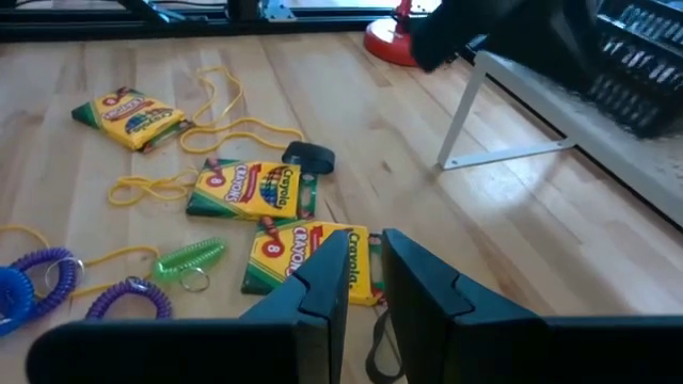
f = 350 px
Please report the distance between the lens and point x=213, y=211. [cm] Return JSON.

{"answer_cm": 31.4}

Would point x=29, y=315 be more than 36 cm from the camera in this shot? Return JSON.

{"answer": false}

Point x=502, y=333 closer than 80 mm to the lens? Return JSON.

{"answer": true}

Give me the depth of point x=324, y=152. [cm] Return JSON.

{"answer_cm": 37.1}

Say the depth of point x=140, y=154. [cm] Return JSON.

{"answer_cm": 36.4}

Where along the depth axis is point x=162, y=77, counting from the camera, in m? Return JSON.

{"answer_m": 0.472}

